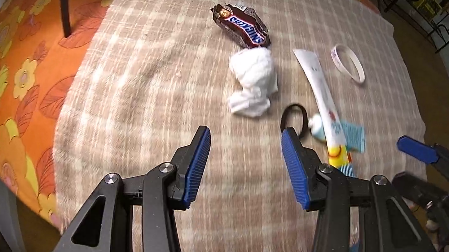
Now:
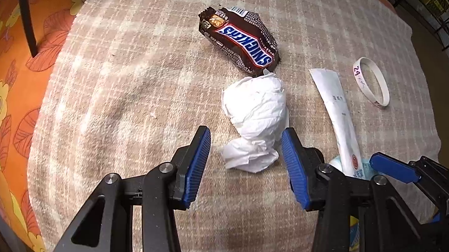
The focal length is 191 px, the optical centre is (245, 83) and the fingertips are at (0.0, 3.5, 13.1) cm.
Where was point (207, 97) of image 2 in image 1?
[218, 64]
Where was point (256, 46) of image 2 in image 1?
[252, 30]
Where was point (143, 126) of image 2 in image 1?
[170, 83]
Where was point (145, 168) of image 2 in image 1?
[170, 112]
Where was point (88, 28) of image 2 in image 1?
[122, 16]
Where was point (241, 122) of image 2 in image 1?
[243, 74]
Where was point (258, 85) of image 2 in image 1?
[254, 51]
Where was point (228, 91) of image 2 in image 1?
[233, 57]
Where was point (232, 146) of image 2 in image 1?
[236, 94]
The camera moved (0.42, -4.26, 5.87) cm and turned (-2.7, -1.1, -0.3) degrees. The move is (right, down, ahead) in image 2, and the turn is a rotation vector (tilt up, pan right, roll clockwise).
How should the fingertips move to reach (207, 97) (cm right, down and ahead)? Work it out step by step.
In image 1: (218, 64)
Lens distortion: small
With the camera's turn undone = (218, 64) rotated by (2.7, 1.1, 0.3) degrees = (222, 55)
Shift in y = 55 − 97 = -42 px
Pixels from centre = 55 − 83 = -28 px
Depth = (focal length × move down − pixels from centre × move ahead) / shift = (191 × (-4.26) − (-28) × 5.87) / (-42) = (-813.66 − (-164.36)) / (-42) = -649.3 / (-42) = 15.5 cm
Right of the camera = (x − centre x) × depth / focal length = (207 − 245) × 15.5 / 191 = -3.1 cm
Down from the camera = (y − centre y) × depth / focal length = (97 − 83) × 15.5 / 191 = 1.1 cm
Offset = (right, down, depth) − fingertips = (-3.1, 1.1, 15.5) − (0.0, 3.5, 13.1) = (-3.1, -2.4, 2.4) cm
If I closed now, would that point be between the fingertips? no
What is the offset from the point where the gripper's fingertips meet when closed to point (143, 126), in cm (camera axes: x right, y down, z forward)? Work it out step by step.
In image 1: (170, 83)
Lens distortion: too large to triangulate
Depth ≈ 12.7 cm
Right of the camera ≈ -7.6 cm
Down from the camera ≈ 3.2 cm
Offset = (right, down, depth) − fingertips = (-7.6, 3.2, 12.7) − (0.0, 3.5, 13.1) = (-7.6, -0.3, -0.4) cm
If I closed now, would that point be between the fingertips? no
